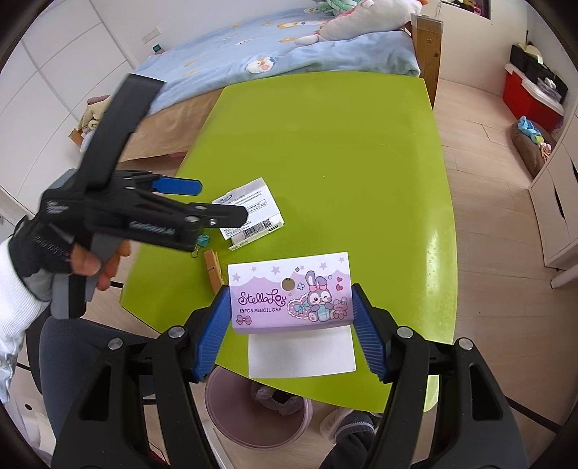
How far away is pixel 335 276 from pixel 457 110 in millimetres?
1280

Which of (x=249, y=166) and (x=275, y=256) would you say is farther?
(x=249, y=166)

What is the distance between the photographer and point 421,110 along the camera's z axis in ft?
0.97

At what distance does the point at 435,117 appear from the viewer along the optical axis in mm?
781

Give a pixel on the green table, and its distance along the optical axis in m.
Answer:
(325, 144), 0.302 m

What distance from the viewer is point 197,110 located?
61.6cm

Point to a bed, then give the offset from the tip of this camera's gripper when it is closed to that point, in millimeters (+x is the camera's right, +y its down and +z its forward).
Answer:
(271, 54), offset (-51, -556, 357)

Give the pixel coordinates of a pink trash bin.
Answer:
(231, 414)

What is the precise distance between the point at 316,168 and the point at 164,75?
1.16m

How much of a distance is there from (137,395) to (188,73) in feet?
2.98

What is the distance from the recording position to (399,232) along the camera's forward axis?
0.725ft

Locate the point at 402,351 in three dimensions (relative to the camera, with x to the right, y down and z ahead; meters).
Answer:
(0.042, 0.043, 0.066)

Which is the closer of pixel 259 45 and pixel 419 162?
pixel 419 162

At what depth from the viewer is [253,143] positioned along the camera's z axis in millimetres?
341

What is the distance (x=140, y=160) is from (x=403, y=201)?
5.217ft

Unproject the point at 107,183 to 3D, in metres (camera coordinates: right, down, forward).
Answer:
(-0.116, -0.033, 0.105)

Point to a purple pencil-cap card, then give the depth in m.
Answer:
(289, 292), 0.110 m

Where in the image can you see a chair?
(72, 360)

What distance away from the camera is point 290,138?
1.065 ft

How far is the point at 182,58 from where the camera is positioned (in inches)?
37.67

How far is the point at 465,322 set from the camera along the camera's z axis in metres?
0.44
